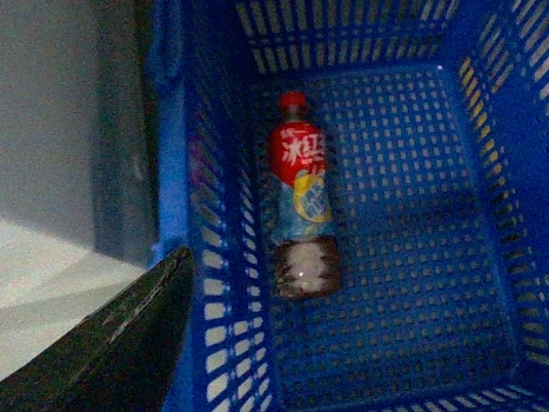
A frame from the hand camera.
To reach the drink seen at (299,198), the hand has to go left.
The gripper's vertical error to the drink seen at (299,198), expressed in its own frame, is 204 mm down.
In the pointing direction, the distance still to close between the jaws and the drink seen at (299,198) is 321 mm.
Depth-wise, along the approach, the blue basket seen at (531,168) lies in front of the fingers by 309 mm.
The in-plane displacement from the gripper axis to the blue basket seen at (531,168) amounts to 171 mm right and 161 mm down.
